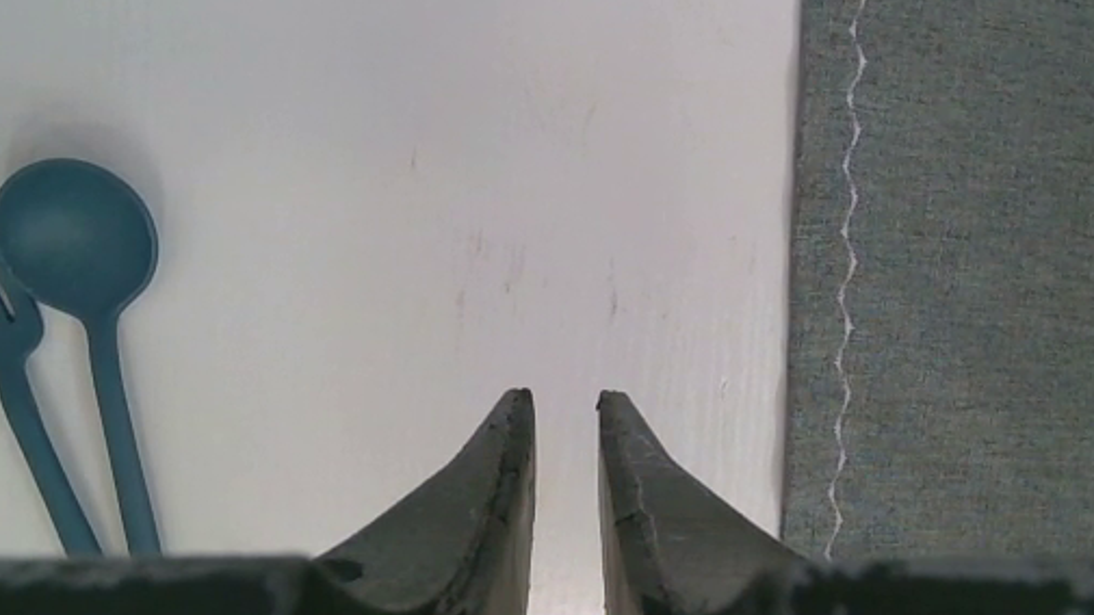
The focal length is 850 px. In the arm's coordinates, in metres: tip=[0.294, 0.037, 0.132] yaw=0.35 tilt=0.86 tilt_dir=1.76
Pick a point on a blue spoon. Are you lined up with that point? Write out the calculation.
Blue spoon: at (72, 228)
Spot straight below the gripper: (499, 353)
Offset right in the picture ≈ -0.118 m
Offset up in the picture ≈ 0.039 m
Picture right, in the arm's axes = (cos(yaw), sin(yaw)) = (cos(0.35), sin(0.35)) = (0.939, 0.343)
Picture up, in the arm's axes = (-sin(yaw), cos(yaw)) = (-0.343, 0.939)
Move = offset right × picture right + offset up × picture up = -0.118 × (0.939, 0.343) + 0.039 × (-0.343, 0.939) = (-0.124, -0.004) m
New position = tip + move = (0.294, 0.037) + (-0.124, -0.004) = (0.170, 0.033) m
Length of the move = √((-0.124)² + (-0.004)²) = 0.124 m
Lined up (within 0.02 m)? 0.124 ≥ 0.02, so no
